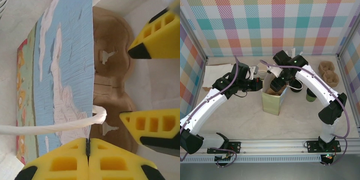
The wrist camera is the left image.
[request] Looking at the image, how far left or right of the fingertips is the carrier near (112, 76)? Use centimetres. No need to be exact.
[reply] 3 cm right.
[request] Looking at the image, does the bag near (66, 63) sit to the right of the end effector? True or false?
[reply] False.
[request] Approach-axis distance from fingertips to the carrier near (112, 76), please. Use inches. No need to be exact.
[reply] 5 in.
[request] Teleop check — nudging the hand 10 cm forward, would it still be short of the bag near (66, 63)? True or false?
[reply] False.
